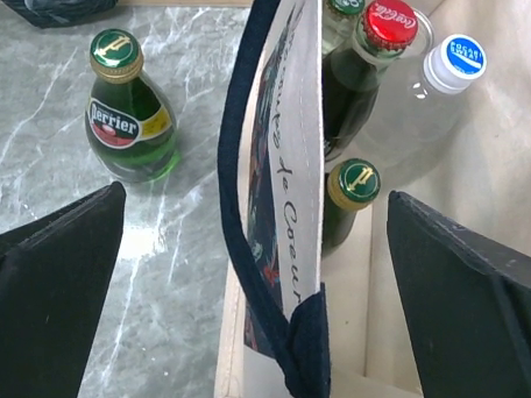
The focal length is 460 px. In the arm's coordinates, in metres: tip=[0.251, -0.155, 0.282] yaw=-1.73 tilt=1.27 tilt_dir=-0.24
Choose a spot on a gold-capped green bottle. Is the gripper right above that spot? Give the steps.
Gold-capped green bottle: pixel (131, 123)
Going straight down, the gripper lands at: (196, 275)
Error right in the image: about -0.058 m
Error up in the image: about 0.082 m
Image right, in the arm's axes = (cos(yaw), sin(yaw)) = (cos(-1.73), sin(-1.73)) = (-0.159, -0.987)
Image up, in the arm's axes = (-sin(yaw), cos(yaw)) = (0.987, -0.159)
Move = error right * image right + error up * image up = -0.058 * (-0.159, -0.987) + 0.082 * (0.987, -0.159) = (0.090, 0.044) m
Goal = tip + move = (0.251, -0.155) + (0.090, 0.044) = (0.341, -0.111) m
Length of the move = sqrt(0.090^2 + 0.044^2) = 0.100 m
Lined up (within 0.02 m)? 0.100 >= 0.02, so no
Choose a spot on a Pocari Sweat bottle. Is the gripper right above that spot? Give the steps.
Pocari Sweat bottle: pixel (418, 106)
Going straight down, the gripper lands at: (196, 275)
Error right in the image: about 0.126 m
Error up in the image: about 0.095 m
Image right, in the arm's axes = (cos(yaw), sin(yaw)) = (cos(-1.73), sin(-1.73)) = (-0.159, -0.987)
Image up, in the arm's axes = (-sin(yaw), cos(yaw)) = (0.987, -0.159)
Move = error right * image right + error up * image up = 0.126 * (-0.159, -0.987) + 0.095 * (0.987, -0.159) = (0.074, -0.139) m
Goal = tip + move = (0.251, -0.155) + (0.074, -0.139) = (0.325, -0.294) m
Length of the move = sqrt(0.074^2 + (-0.139)^2) = 0.157 m
Lined up (within 0.02 m)? 0.157 >= 0.02, so no
